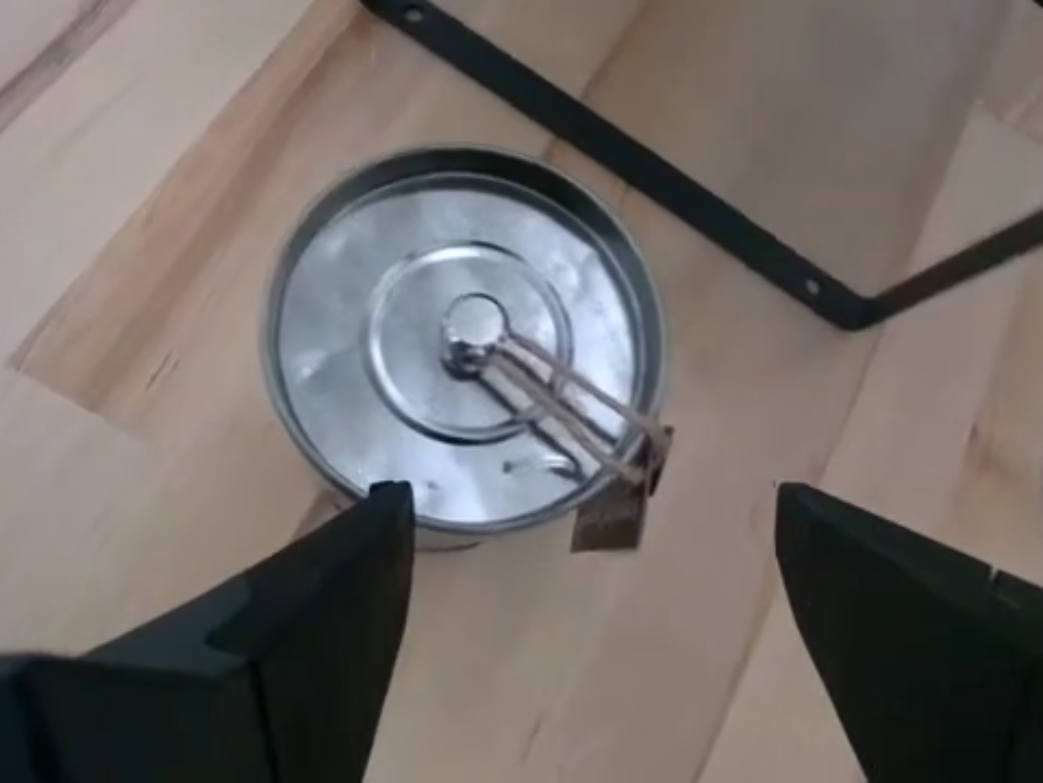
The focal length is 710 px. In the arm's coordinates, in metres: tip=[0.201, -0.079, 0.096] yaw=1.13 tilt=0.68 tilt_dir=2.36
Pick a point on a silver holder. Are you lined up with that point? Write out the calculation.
Silver holder: at (466, 338)
Spot straight below the gripper: (477, 562)
Error right in the image ≈ -0.020 m
Error up in the image ≈ 0.034 m
Image right, in the arm's axes = (cos(yaw), sin(yaw)) = (cos(1.13), sin(1.13)) = (0.427, 0.904)
Image up, in the arm's axes = (-sin(yaw), cos(yaw)) = (-0.904, 0.427)
Move = error right * image right + error up * image up = -0.020 * (0.427, 0.904) + 0.034 * (-0.904, 0.427) = (-0.039, -0.004) m
Goal = tip + move = (0.201, -0.079) + (-0.039, -0.004) = (0.162, -0.083) m
Distance to move = sqrt((-0.039)^2 + (-0.004)^2) = 0.039 m
Lined up (within 0.02 m)? 0.039 >= 0.02, so no
